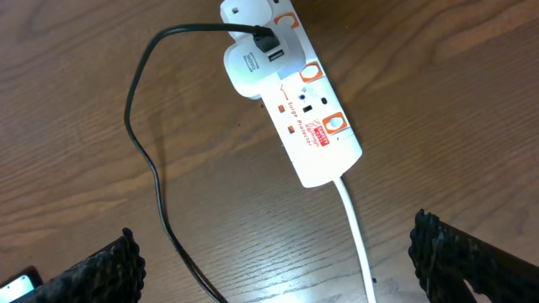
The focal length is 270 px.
Q: State the distance between the gripper fingertips and the phone. Measure in centimeters.
A: 41.3 centimeters.
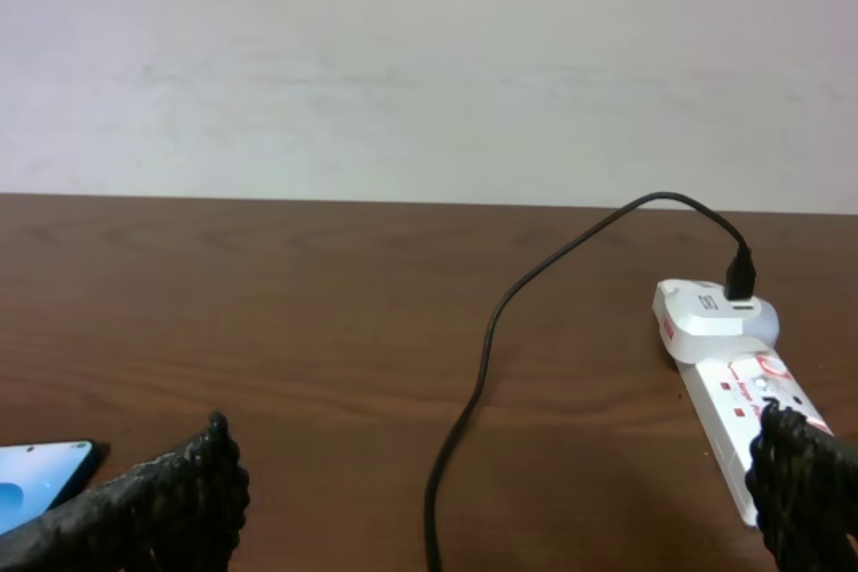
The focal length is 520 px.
Q: State the distance between the gripper fingertips and the phone. Measure in centimeters.
A: 31.8 centimeters.
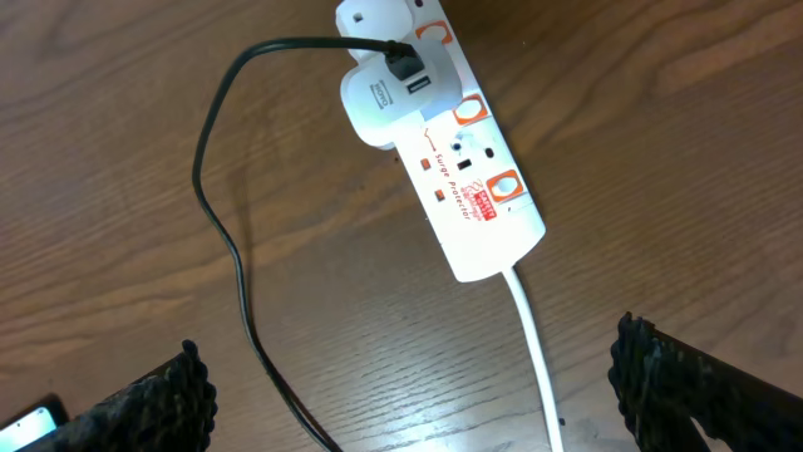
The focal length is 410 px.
Q: State the distance between the gripper fingertips and the phone. Measure in centimeters.
A: 41.1 centimeters.
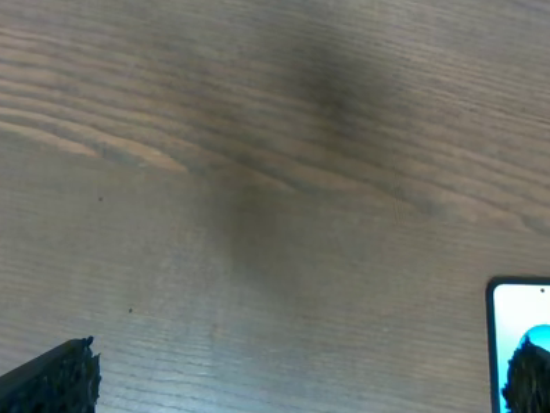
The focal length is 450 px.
Q: State the distance between the gripper fingertips and the phone. Measure in centimeters.
A: 26.6 centimeters.
